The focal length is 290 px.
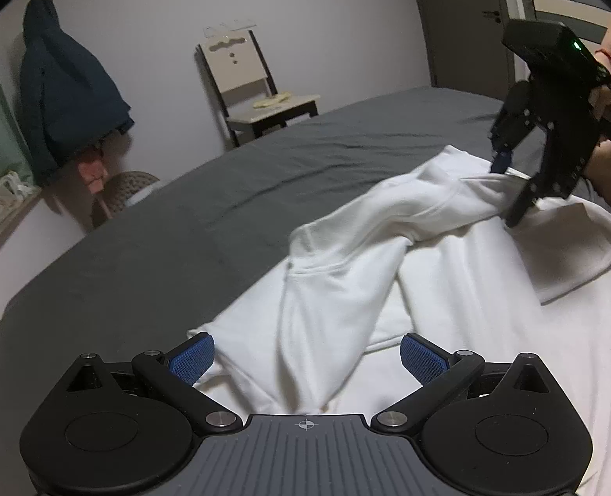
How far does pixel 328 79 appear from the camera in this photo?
1838 millimetres

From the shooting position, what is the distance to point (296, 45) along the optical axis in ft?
5.289

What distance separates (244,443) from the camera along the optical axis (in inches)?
2.01

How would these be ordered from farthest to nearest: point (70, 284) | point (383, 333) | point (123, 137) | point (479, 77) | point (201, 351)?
point (479, 77) → point (123, 137) → point (70, 284) → point (383, 333) → point (201, 351)

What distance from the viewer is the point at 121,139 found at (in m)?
1.309

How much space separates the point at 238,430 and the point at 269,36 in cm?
199.4

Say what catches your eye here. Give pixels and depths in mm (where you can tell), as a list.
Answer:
- grey bed (236, 189)
- chair (236, 68): 1468 mm
- white garment (443, 291): 240 mm
- dark hanging jacket (68, 103)

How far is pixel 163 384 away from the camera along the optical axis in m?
0.072

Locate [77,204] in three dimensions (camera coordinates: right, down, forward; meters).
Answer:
(-1.140, -0.237, 1.155)

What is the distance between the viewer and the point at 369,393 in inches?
7.72

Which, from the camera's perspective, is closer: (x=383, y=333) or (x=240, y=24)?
(x=383, y=333)

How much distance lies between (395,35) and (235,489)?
2.705 metres

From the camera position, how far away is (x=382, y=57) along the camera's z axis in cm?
194.9

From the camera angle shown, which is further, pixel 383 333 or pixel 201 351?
pixel 383 333

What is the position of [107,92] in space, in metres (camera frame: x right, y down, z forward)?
(-0.855, -0.692, 0.944)

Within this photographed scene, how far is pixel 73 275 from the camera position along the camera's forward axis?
393mm

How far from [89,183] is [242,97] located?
101.0 cm

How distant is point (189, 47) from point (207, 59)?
0.458 ft
